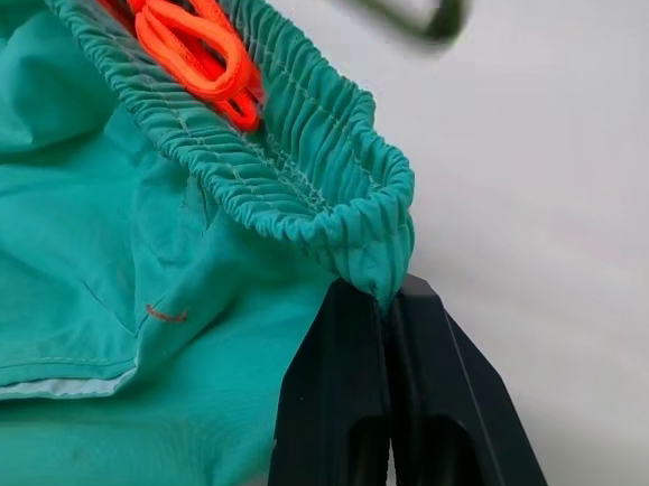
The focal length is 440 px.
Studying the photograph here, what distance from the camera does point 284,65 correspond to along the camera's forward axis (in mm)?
103

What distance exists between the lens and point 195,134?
3.88 inches

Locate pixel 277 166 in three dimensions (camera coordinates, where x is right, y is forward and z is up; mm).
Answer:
(-11, 109, 19)

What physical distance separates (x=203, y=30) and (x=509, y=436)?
0.359 feet

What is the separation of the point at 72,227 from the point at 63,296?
23 millimetres

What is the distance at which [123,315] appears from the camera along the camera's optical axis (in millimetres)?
118

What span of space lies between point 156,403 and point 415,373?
0.07 metres

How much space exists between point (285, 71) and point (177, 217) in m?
0.05

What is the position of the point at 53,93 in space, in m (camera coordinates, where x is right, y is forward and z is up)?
(-0.090, 0.145, 0.050)

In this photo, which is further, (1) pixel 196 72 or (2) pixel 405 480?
(1) pixel 196 72

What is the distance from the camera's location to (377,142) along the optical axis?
0.284 feet

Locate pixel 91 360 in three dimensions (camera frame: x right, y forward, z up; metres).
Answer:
(-0.059, 0.111, -0.030)

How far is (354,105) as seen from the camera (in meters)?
0.09

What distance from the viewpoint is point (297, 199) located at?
96mm

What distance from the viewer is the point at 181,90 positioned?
0.11 metres

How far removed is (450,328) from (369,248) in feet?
0.06

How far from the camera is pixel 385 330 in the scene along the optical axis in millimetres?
73

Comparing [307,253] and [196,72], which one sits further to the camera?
[196,72]

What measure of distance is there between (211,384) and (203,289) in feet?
0.07

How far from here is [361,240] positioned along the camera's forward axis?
0.242 feet

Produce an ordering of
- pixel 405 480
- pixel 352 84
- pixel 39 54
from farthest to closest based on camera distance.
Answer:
1. pixel 39 54
2. pixel 352 84
3. pixel 405 480

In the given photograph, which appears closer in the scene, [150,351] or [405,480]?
[405,480]

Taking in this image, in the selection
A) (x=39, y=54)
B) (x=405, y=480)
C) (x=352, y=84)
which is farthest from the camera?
(x=39, y=54)
